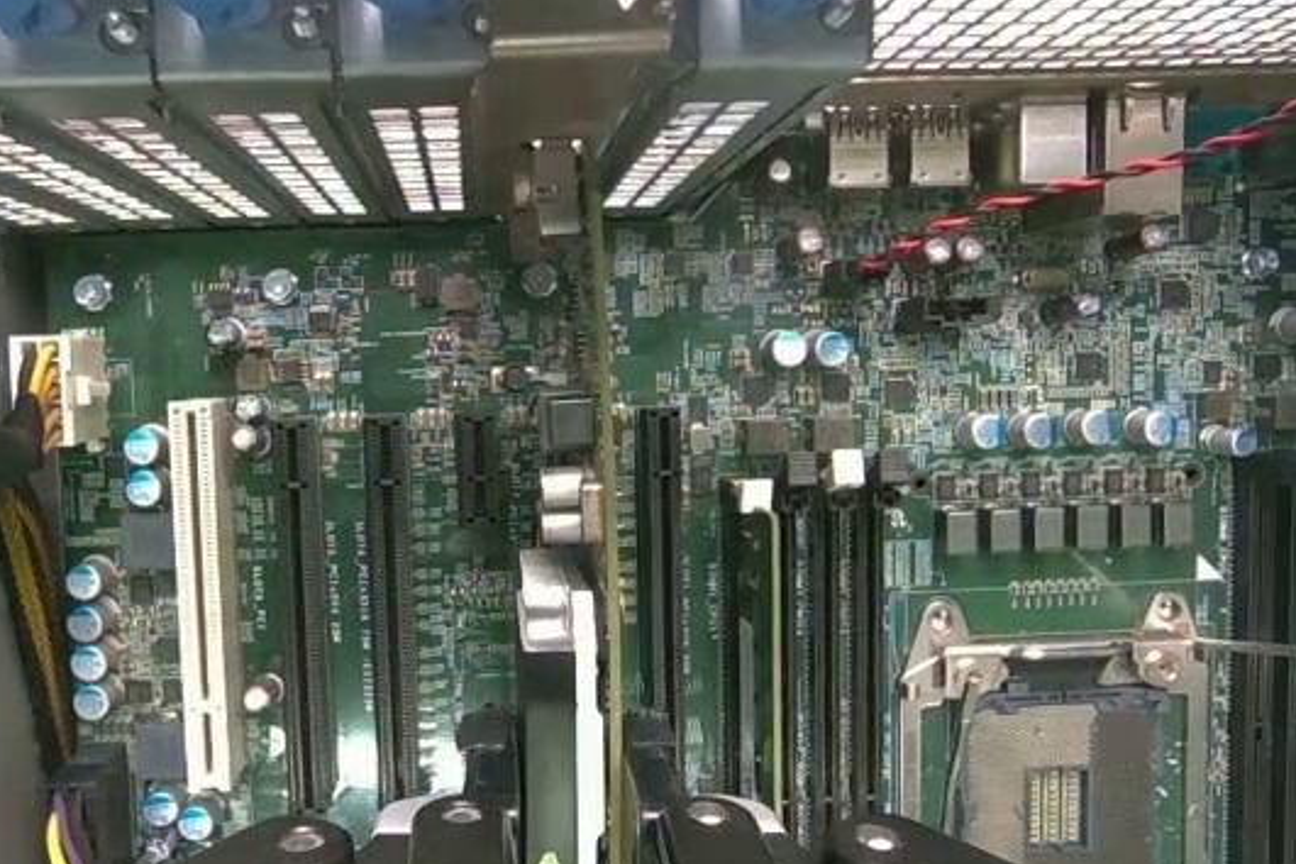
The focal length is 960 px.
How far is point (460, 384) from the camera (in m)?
0.220
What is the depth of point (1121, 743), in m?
0.229
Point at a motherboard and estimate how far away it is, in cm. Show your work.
Pixel: (918, 508)
Edge pixels: (62, 476), (1229, 552)
Size in pixels = √((1229 − 62)² + (552 − 476)²) = 1169 px
Physical size ≈ 27.6 cm
Depth = focal length × physical size ÷ size in pixels = 960 × 27.6 ÷ 1169 = 22.7 cm
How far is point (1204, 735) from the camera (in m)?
0.230
